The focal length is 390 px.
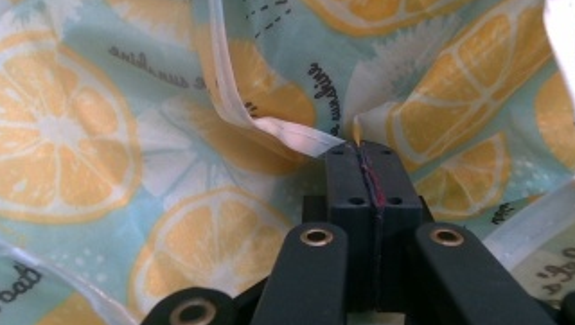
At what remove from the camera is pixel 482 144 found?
118 millimetres

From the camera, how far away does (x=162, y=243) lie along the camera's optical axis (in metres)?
0.117

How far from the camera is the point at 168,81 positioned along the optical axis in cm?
12.8

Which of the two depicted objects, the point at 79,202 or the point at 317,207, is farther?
the point at 79,202

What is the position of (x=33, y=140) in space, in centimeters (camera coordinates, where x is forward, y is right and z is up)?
(11.9, -7.4, 0.6)

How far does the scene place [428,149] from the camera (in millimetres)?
121

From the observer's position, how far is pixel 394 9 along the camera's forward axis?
0.375 ft

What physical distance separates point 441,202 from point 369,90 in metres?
0.043

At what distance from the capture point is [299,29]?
0.117 metres

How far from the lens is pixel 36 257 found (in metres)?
0.105

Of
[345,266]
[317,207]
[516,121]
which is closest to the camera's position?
[345,266]

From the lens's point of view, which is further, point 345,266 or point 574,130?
point 574,130

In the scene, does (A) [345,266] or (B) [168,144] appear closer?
(A) [345,266]

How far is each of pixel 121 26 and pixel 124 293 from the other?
0.078 metres

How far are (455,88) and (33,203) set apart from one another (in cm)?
12.3

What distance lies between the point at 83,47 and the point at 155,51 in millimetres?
22

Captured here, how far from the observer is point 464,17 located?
11.4 cm

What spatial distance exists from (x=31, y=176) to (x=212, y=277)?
0.191 ft

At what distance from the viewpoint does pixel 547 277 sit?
0.315 ft

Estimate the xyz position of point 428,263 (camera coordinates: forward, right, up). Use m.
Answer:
(0.064, 0.024, -0.017)

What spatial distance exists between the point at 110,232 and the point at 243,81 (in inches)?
2.32

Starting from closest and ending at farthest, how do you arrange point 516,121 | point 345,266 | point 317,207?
1. point 345,266
2. point 317,207
3. point 516,121

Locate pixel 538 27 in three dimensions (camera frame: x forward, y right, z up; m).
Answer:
(0.101, 0.070, 0.037)
